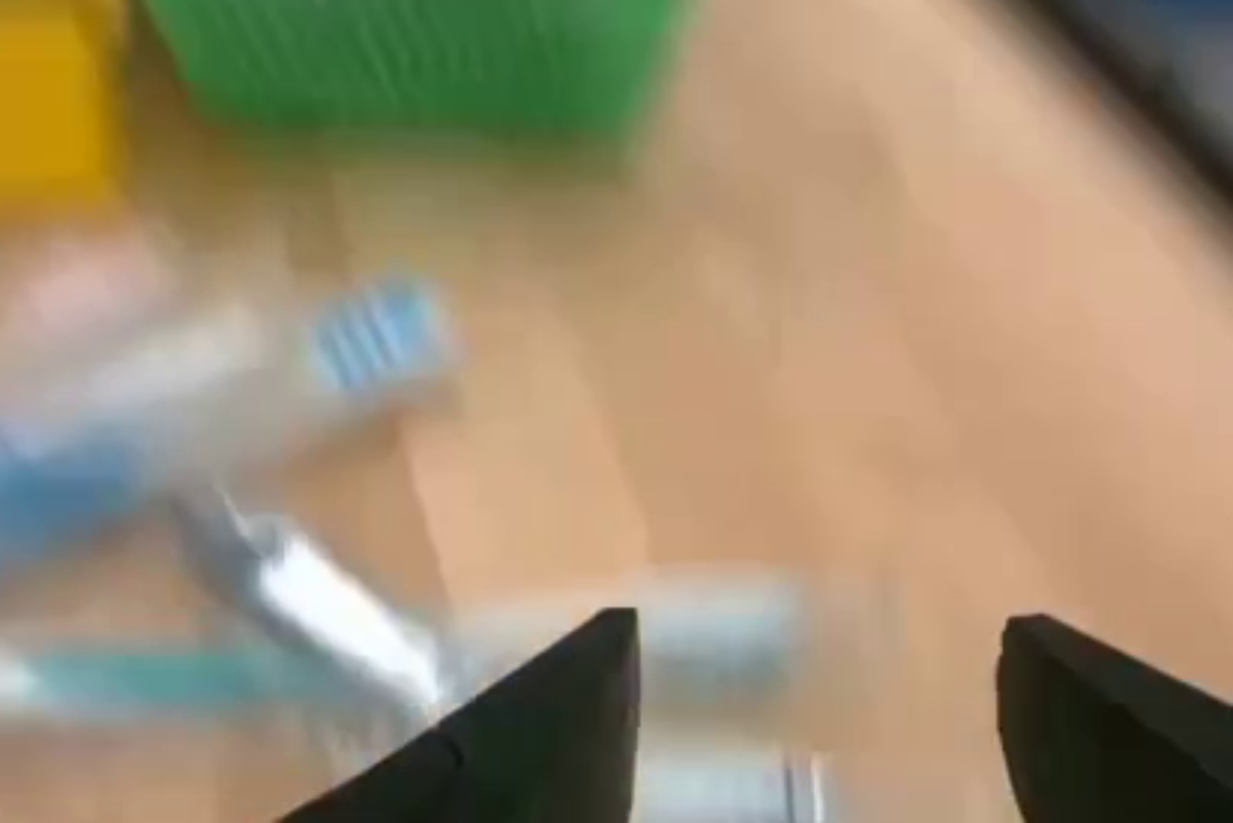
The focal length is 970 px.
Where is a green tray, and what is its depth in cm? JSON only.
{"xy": [327, 37], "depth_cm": 25.3}
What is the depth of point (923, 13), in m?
0.432
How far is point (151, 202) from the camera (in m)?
0.263
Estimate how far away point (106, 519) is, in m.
0.202
